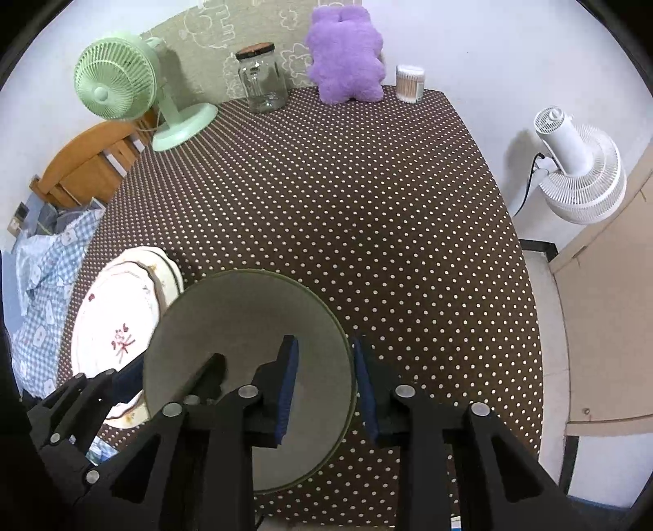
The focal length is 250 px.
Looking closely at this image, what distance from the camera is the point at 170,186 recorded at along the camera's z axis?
343 millimetres

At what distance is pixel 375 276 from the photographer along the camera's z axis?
0.24 meters

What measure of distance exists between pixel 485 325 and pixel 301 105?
469mm

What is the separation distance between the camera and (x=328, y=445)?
9.5cm

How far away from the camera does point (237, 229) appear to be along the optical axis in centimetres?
28.3

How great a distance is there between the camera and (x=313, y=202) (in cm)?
28.6

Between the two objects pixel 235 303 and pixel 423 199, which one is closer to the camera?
pixel 235 303

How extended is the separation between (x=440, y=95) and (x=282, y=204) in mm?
441

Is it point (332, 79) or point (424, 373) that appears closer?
point (424, 373)

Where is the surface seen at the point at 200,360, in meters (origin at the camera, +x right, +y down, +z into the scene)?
(-0.072, 0.047, 0.127)

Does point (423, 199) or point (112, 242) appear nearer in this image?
point (423, 199)

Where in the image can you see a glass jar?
(262, 77)

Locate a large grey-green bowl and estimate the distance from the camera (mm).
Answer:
(245,326), 133 mm

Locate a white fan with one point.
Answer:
[579, 171]

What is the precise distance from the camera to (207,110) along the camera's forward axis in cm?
41.9

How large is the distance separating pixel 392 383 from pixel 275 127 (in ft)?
1.40

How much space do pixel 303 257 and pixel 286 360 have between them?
170 millimetres

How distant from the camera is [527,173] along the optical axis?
0.56m

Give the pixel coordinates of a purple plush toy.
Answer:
(346, 61)

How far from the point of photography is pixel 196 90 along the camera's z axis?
42.3cm

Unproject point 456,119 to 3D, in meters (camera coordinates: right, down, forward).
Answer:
(0.243, -0.295, 0.348)

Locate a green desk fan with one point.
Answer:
(118, 85)

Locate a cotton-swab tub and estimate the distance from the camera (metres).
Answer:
[410,84], 0.337 metres
